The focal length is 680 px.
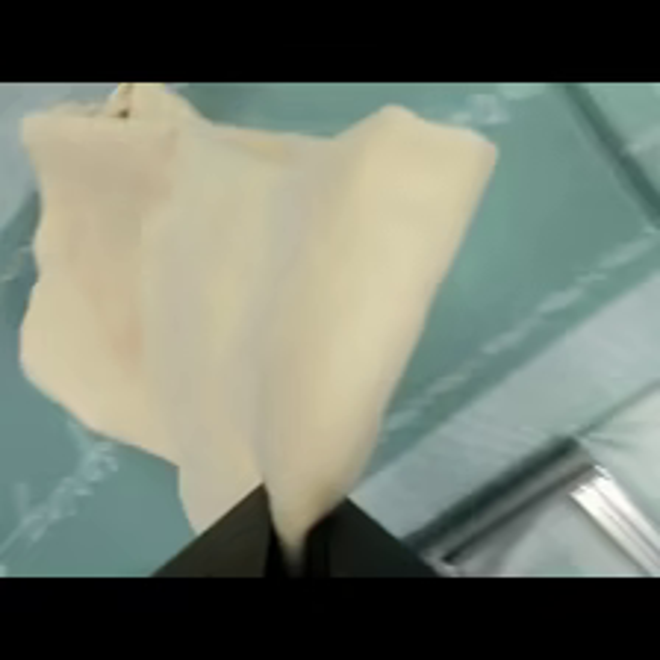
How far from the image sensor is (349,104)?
349mm

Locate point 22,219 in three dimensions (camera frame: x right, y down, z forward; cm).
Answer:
(-15.6, -8.7, 40.0)

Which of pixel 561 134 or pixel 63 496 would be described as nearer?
pixel 561 134

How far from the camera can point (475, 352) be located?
0.385m

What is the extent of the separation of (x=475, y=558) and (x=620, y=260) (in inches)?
7.61

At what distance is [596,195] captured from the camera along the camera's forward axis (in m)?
0.345

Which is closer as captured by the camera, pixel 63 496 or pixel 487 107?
pixel 487 107

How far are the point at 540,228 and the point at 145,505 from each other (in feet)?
0.981

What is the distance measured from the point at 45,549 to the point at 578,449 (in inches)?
14.19

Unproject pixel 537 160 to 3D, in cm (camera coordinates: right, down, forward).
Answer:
(12.8, -10.5, 34.4)

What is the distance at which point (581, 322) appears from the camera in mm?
369

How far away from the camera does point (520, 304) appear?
372 mm

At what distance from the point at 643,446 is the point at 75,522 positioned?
0.365 m

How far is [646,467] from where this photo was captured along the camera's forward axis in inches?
15.26

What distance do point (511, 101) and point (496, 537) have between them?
9.77 inches

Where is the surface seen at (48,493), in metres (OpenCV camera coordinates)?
(-0.163, 0.087, 0.464)

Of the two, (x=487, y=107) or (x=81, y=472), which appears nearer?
(x=487, y=107)

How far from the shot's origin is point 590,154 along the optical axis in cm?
33.9

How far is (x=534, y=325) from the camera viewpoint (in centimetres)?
37.4

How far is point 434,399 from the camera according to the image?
1.312 feet

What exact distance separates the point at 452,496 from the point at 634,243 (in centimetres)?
17.7
